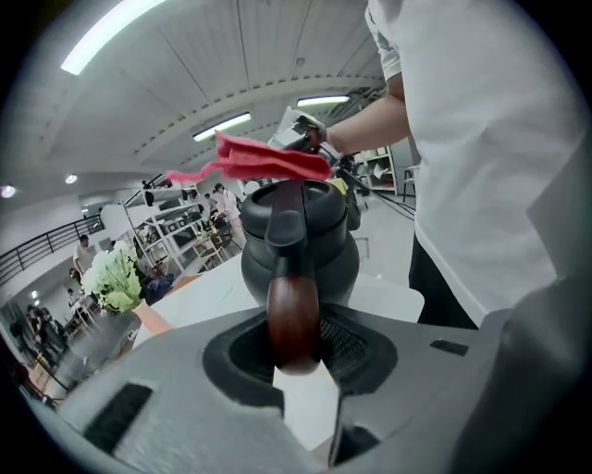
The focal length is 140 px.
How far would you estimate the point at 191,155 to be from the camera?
10.482ft

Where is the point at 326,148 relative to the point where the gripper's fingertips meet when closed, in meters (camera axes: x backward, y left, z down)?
(-0.125, -0.050, -0.216)

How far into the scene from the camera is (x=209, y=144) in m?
3.14

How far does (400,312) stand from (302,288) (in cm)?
21.8

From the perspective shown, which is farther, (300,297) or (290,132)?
(290,132)

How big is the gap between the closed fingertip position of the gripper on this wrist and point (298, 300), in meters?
0.05

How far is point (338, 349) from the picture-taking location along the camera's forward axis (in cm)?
7.1

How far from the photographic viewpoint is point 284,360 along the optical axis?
6.9 centimetres

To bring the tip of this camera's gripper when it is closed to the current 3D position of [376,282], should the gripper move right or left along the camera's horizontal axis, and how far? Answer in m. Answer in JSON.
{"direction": "right", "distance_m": 0.156}

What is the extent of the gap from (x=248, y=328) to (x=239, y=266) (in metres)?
0.54

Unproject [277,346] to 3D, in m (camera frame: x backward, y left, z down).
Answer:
(-0.069, 0.010, 0.065)

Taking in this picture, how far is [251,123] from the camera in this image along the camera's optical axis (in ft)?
9.94

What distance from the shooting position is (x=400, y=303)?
19.0 centimetres

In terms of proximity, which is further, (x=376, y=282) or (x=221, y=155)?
(x=376, y=282)

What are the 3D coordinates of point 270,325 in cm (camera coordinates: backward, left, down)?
(-7.0, 1.4, 5.1)

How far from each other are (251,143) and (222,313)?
387mm

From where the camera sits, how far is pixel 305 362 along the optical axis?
69mm

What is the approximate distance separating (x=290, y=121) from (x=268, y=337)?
323 mm

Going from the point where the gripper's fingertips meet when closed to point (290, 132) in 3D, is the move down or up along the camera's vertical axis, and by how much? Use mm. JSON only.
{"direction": "up", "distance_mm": 208}

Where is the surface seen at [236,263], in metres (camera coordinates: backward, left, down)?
(-0.594, 0.268, 0.128)

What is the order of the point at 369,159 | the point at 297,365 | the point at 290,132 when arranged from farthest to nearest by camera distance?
the point at 369,159 > the point at 290,132 > the point at 297,365

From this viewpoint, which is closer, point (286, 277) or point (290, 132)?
point (286, 277)

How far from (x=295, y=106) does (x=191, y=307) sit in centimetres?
435.4

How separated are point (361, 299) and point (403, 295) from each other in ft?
0.26

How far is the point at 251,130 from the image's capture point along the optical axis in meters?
3.40

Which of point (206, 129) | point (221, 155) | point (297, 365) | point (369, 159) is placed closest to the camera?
point (297, 365)

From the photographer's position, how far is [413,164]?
7.199 feet
